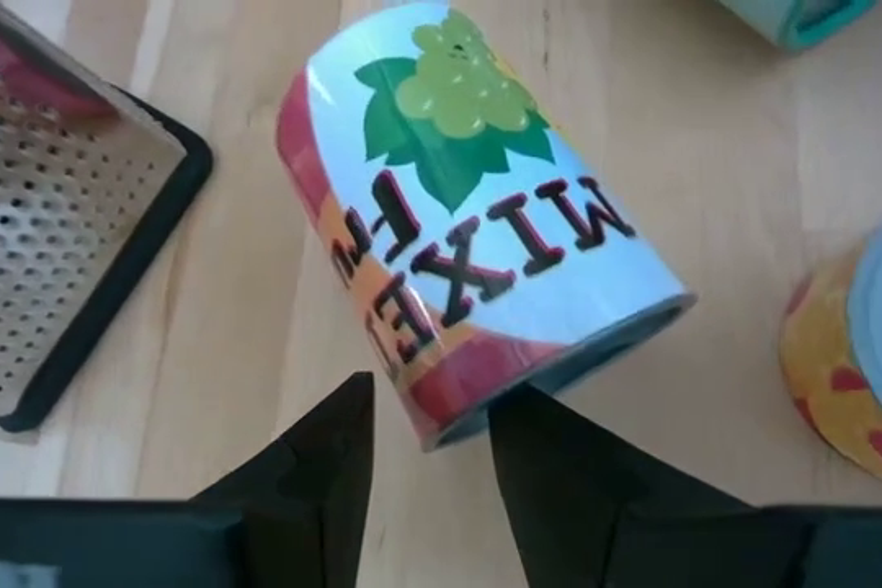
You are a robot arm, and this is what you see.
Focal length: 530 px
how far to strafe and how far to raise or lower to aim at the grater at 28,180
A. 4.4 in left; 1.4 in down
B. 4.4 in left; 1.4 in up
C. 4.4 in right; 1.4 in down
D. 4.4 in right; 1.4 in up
B
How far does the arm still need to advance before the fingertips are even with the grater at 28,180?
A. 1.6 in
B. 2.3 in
B
